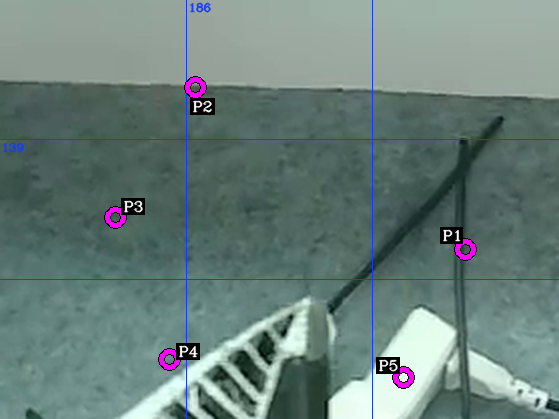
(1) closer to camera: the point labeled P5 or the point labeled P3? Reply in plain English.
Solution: In the depth comparison of the point labeled P5 and the point labeled P3, the closer one is the point labeled P5.
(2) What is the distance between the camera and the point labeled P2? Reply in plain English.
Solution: The camera sees the point labeled P2 at a depth of 44.7 cm.
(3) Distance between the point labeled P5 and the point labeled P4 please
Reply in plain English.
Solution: The actual distance between the point labeled P5 and the point labeled P4 is close to 10.1 cm.
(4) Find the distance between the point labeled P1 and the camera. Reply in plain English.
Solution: The point labeled P1 is at a depth of 38.5 cm.
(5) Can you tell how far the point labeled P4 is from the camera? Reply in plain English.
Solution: The camera is separated from the point labeled P4 by 37.8 cm.
